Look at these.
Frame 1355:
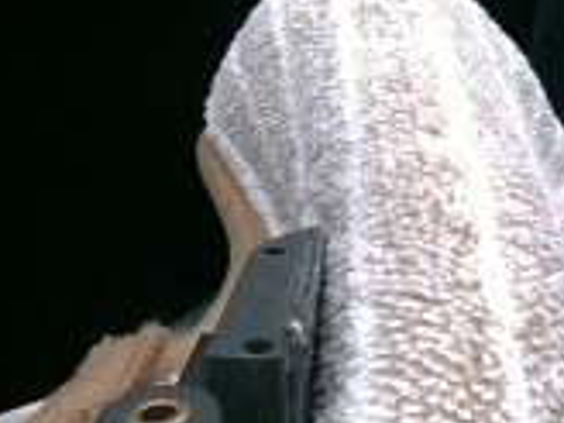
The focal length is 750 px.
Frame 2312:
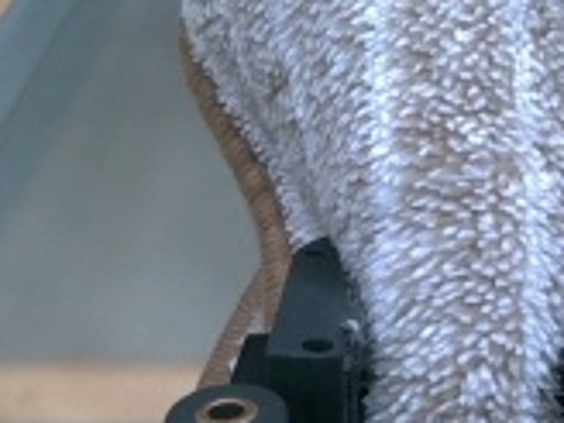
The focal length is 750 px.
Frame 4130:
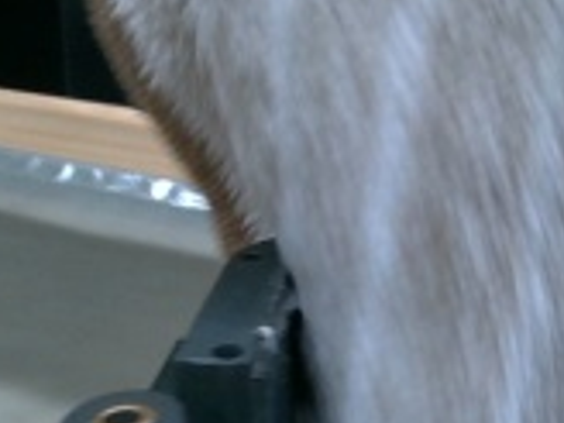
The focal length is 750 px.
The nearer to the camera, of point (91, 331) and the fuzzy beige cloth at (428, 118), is the fuzzy beige cloth at (428, 118).
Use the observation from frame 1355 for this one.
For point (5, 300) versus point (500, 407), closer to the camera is point (500, 407).
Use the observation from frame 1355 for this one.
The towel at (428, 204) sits ten centimetres from the camera.
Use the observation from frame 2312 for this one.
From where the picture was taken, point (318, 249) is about ten centimetres away.
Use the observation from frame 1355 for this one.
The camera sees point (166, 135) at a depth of one hundred thirty centimetres.
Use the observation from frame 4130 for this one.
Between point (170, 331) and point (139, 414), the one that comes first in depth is point (139, 414).
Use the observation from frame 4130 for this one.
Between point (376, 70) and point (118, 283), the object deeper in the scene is point (118, 283).
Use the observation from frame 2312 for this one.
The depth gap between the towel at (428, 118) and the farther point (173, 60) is twenty-five centimetres.
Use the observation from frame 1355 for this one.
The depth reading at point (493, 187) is ten centimetres.
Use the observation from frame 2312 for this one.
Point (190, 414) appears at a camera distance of seven centimetres.
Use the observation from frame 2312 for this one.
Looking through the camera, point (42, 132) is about twenty-nine centimetres away.
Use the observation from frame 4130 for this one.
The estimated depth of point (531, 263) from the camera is eight centimetres.
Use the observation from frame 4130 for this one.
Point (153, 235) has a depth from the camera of forty-two centimetres.
